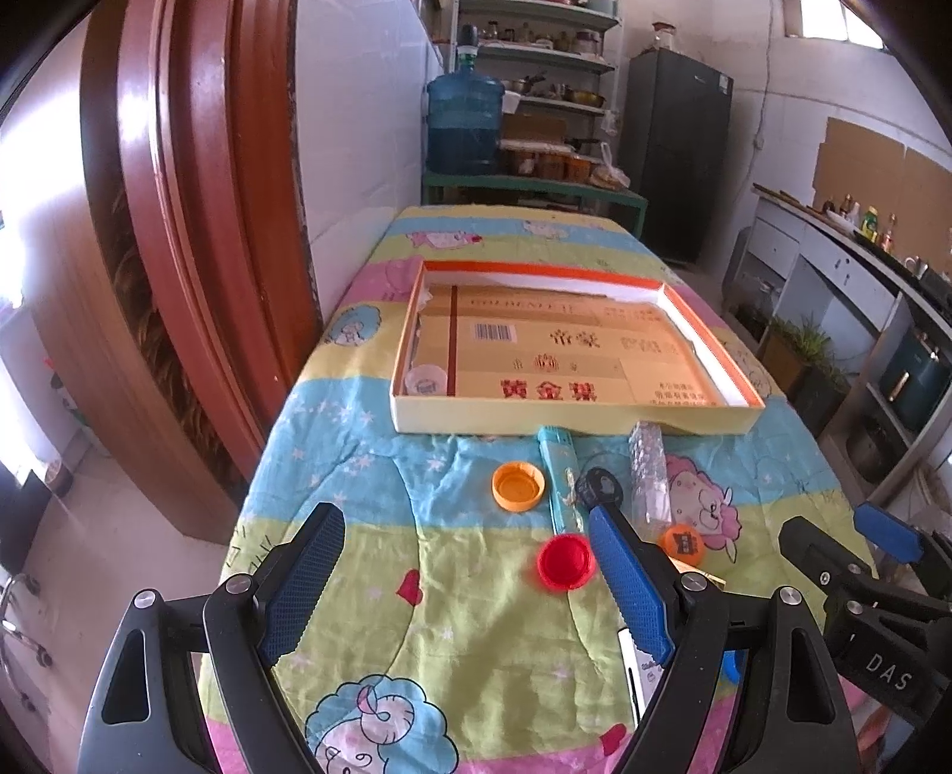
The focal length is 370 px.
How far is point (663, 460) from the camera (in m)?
0.21
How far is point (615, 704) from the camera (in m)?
0.12
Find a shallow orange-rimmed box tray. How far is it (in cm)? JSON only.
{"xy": [504, 348], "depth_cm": 31.2}
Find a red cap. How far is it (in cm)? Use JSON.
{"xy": [566, 565], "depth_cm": 17.6}
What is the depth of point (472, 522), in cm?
20.0
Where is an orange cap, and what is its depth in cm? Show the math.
Pixel: (517, 482)
Endpoints: (492, 487), (544, 487)
Size in the image = 544 - 492 = 52 px
Actual size ~ 3.2 cm
Depth = focal length * actual size / size in the image = 370 * 3.2 / 52 = 22.8 cm
